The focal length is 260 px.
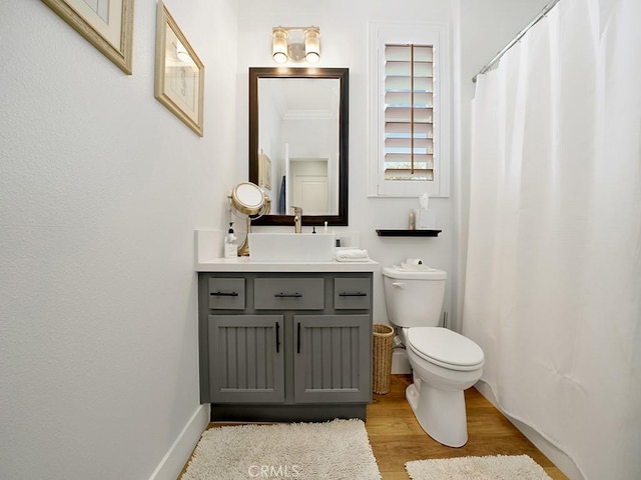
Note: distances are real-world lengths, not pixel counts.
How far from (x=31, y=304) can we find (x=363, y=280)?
3.65 feet

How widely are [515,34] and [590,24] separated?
1.07 metres

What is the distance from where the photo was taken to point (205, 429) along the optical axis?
1.33 m

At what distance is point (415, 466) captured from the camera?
1109 mm

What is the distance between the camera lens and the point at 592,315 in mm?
958

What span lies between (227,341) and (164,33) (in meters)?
1.29

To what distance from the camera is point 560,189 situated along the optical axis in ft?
3.59

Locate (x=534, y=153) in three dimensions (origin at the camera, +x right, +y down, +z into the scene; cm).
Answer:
(100, -41, 124)

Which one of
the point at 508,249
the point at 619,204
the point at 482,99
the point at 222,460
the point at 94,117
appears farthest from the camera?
the point at 482,99

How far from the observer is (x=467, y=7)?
71.2 inches

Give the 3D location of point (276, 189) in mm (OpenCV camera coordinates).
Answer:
(-305, -354, 1852)

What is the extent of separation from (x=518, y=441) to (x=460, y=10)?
102 inches

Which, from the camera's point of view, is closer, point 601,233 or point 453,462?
point 601,233

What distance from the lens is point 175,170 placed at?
1.07 m

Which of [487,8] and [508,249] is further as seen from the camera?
[487,8]

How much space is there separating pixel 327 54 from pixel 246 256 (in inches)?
60.4

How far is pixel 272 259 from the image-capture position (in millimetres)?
1392

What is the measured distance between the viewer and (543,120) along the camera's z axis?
120 centimetres

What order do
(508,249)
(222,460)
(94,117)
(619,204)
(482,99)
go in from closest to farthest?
1. (94,117)
2. (619,204)
3. (222,460)
4. (508,249)
5. (482,99)

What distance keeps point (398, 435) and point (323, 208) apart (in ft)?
4.48

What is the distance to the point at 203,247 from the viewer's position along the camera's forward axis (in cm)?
130

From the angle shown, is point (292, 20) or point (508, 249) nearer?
point (508, 249)

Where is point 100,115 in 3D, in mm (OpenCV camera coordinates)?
(-567, -322, 682)
